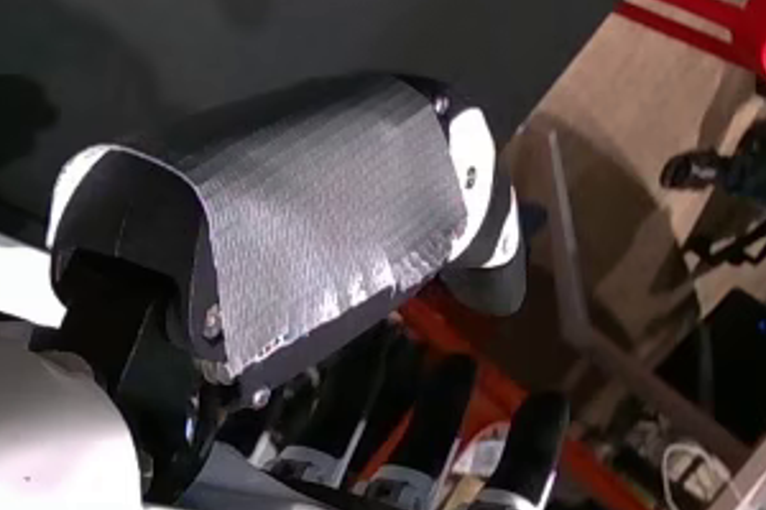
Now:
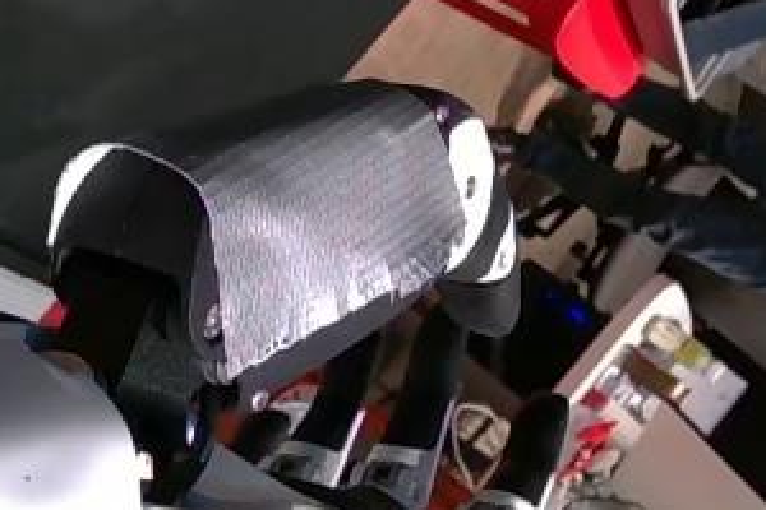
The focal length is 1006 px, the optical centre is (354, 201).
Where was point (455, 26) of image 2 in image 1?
[650, 47]
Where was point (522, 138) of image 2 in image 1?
[725, 161]
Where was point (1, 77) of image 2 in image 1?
[183, 117]
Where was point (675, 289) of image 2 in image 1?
out of view
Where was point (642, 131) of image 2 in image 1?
out of view
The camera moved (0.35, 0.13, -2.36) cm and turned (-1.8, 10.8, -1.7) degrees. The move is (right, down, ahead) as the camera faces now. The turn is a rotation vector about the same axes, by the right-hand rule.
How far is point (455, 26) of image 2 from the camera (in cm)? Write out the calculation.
Same point in image 1: (650, 47)
Lens distortion: small
Corrected for the turn = (650, 47) rotated by (1.8, -10.8, 1.7) degrees = (458, 26)
Parallax in x = 458 - 455 = 3 px, too small to triangulate
Depth by eye: about 195.7 cm
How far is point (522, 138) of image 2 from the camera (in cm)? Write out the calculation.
Same point in image 1: (725, 161)
Lens distortion: small
Corrected for the turn = (725, 161) rotated by (1.8, -10.8, 1.7) degrees = (523, 140)
Parallax in y = 140 - 138 = 2 px, too small to triangulate
Depth by eye: about 246.8 cm
